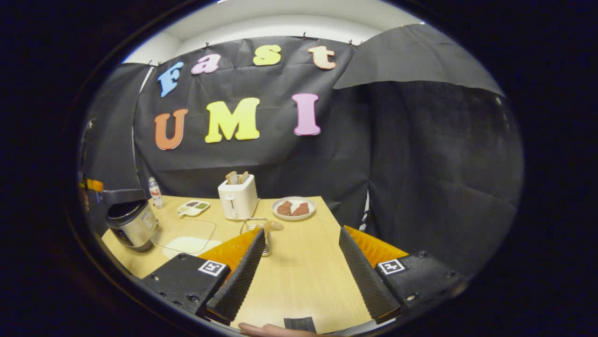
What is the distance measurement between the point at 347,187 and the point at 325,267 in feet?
2.50

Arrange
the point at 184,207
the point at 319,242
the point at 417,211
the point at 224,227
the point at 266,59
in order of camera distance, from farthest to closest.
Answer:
the point at 266,59 > the point at 184,207 > the point at 417,211 > the point at 224,227 > the point at 319,242

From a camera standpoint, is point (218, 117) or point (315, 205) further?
point (218, 117)

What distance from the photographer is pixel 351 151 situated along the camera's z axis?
3.132 ft

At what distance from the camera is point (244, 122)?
84.6 centimetres

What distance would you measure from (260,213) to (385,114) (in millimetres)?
931

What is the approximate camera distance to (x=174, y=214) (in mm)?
538

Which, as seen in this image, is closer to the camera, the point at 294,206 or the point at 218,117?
the point at 294,206

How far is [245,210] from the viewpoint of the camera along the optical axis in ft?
1.88

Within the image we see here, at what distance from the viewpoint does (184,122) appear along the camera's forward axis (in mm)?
741

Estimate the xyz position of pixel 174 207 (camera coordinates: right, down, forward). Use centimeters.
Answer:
(-71.5, 23.2, 62.0)

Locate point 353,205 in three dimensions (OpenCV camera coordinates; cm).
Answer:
(41.4, 28.8, 105.9)

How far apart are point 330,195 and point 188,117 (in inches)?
45.94

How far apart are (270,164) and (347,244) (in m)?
0.83

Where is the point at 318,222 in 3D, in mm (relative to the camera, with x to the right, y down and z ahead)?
(79, 229, 564)

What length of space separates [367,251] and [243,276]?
93mm

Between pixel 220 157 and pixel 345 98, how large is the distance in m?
0.93

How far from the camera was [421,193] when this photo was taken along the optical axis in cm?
54.4

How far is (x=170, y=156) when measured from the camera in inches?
29.47

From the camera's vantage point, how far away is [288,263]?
0.35 m

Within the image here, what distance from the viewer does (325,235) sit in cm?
47.8

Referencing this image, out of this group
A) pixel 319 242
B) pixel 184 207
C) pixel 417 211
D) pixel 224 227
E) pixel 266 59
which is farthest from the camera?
pixel 266 59

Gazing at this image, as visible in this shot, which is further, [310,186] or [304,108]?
[310,186]
